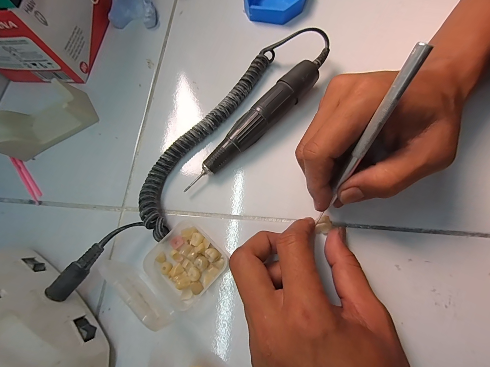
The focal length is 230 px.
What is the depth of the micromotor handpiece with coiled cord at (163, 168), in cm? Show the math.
Edges: (323, 30), (63, 300)
True span ≈ 34.8 cm
Apparent span = sqrt((323 - 63)^2 + (300 - 30)^2) = 375 px
Distance from the camera = focal length * true span / apparent span = 230 * 34.8 / 375 = 21.3 cm
